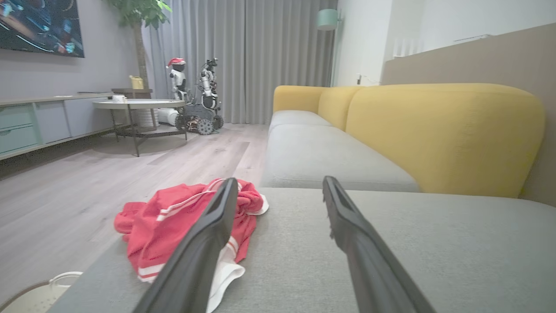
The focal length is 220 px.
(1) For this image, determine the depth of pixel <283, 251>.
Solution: 33.1cm
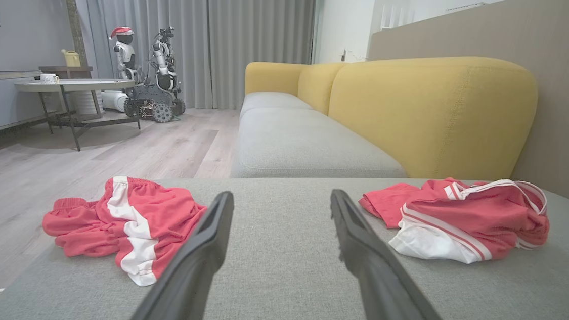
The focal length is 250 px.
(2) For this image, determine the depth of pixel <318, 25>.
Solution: 325.1cm
